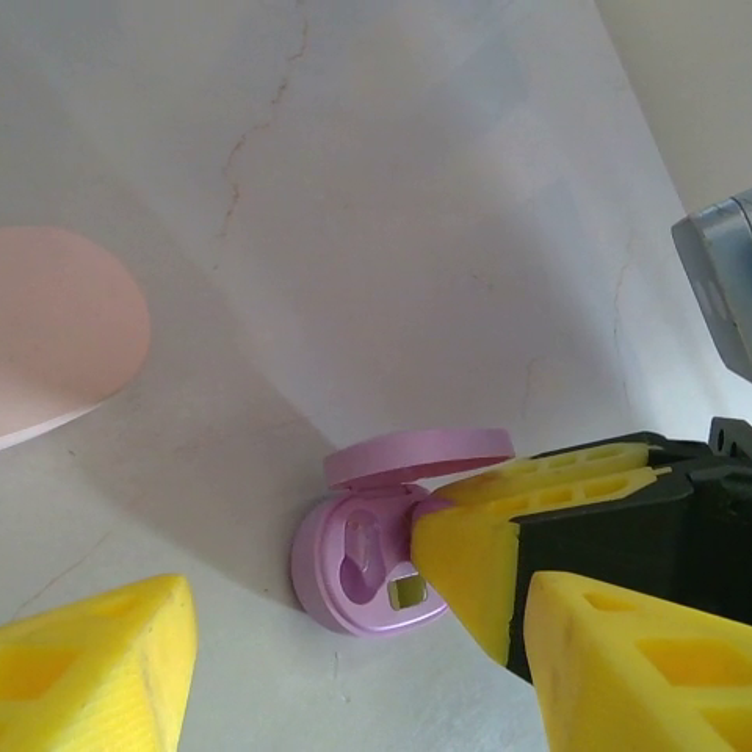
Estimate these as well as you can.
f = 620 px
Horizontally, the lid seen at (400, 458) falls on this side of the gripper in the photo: right
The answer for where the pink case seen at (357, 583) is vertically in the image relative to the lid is down.
